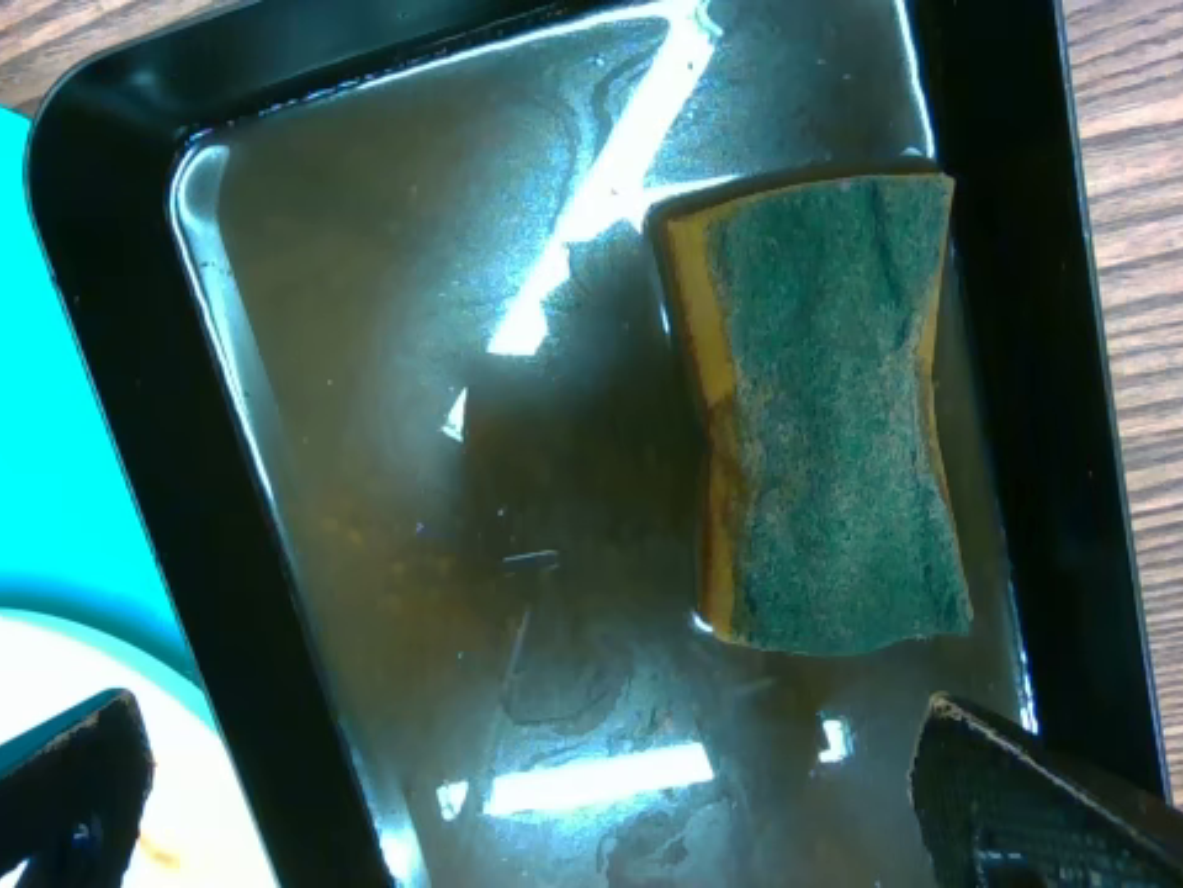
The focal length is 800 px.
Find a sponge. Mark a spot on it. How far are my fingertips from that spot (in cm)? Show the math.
Where the fingertips would meet: pixel (525, 735), depth: about 9.5 cm
Sponge: pixel (829, 405), depth: about 15.7 cm
Forward = object depth - fingertip depth = 15.7 - 9.5 = 6.2 cm
Right of the fingertips: about 5.9 cm
Down from the fingertips: about -4.2 cm
Distance = sqrt(forward^2 + right^2 + down^2) = sqrt(6.2^2 + 5.9^2 + (-4.2)^2) = 9.5 cm
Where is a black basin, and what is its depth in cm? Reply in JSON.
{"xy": [1028, 371], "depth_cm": 15.9}
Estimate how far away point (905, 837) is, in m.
0.20
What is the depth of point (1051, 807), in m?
0.07
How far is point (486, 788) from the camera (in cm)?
21.4
